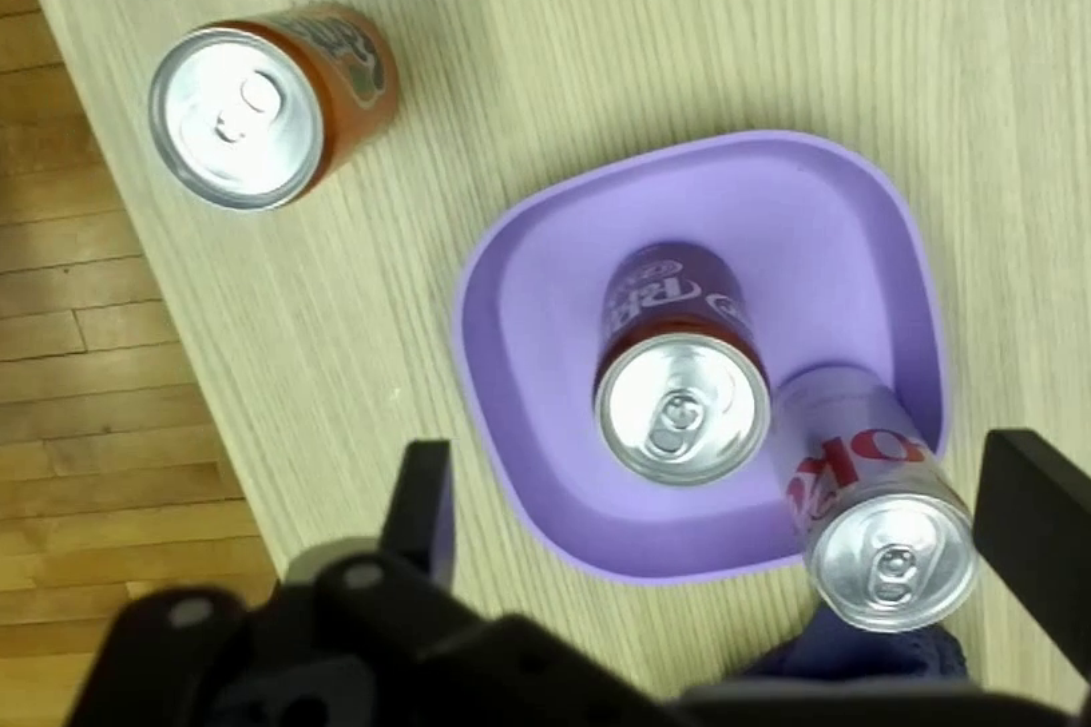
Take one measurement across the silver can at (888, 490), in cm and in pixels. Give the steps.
Actual size ~ 5.0 cm
Edge pixels: (794, 521), (942, 474)
Size in the image = sqrt((942 - 794)**2 + (521 - 474)**2) = 155 px
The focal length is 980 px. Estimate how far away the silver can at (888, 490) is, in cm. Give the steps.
Depth = focal length * actual size / size in the image = 980 * 5.0 / 155 = 31.6 cm
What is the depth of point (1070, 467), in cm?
14.3
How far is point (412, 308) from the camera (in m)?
0.420
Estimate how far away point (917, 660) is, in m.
0.412
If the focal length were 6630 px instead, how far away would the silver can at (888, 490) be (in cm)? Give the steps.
Depth = focal length * actual size / size in the image = 6630 * 5.0 / 155 = 213.9 cm
